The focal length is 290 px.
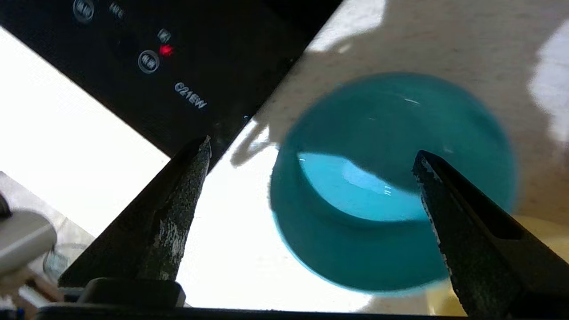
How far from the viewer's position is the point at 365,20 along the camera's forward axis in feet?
0.524

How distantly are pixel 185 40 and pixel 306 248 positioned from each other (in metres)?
0.135

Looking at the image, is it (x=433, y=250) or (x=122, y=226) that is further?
(x=433, y=250)

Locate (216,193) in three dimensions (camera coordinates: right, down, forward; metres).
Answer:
(-0.046, 0.021, 0.193)

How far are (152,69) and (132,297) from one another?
0.479 ft

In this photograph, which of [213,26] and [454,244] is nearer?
[454,244]

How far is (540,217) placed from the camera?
0.597 feet

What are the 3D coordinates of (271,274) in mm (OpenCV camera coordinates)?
(-9, 82, 207)

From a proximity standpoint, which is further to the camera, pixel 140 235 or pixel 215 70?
pixel 215 70

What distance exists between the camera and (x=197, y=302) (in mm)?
222

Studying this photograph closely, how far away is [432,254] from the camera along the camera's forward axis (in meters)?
0.159

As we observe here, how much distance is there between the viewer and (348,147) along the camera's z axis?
17.0 centimetres

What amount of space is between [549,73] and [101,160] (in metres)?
0.278

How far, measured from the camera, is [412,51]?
0.162m

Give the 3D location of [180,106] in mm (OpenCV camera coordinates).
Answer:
(-63, -34, 175)

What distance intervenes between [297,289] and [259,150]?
10.7cm

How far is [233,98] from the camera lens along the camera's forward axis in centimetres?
17.1

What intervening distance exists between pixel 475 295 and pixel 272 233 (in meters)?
0.134

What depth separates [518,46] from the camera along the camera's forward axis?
0.509ft

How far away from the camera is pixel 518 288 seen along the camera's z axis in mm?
65

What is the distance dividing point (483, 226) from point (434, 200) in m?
0.025
